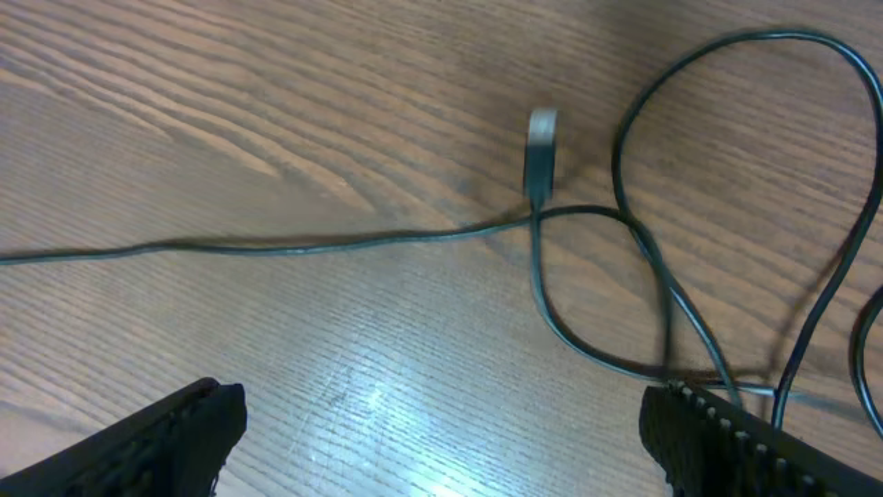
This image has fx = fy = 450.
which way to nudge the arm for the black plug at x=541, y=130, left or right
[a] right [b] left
a
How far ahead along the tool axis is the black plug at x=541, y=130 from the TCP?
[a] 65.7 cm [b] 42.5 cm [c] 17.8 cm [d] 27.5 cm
c
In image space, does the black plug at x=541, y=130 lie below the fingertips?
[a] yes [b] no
b
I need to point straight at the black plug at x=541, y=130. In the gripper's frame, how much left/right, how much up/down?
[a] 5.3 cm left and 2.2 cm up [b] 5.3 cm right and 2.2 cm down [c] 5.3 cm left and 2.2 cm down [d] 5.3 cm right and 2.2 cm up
d
